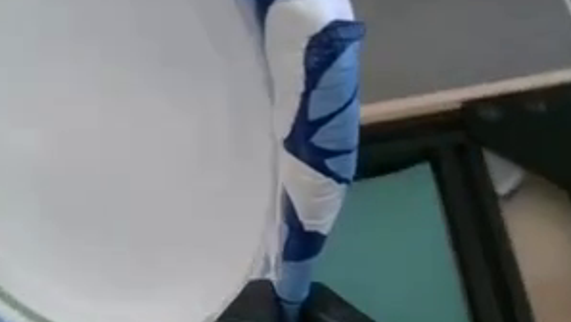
Point column 194, row 204 — depth?
(a) 13.6 cm
(b) 6.9 cm
Answer: a
Report the depth value at point column 282, row 48.
(a) 5.6 cm
(b) 8.4 cm
(c) 3.7 cm
(d) 12.6 cm
Answer: b
how far away is point column 20, row 29 from the camera in this shot
(a) 14.7 cm
(b) 8.7 cm
Answer: a
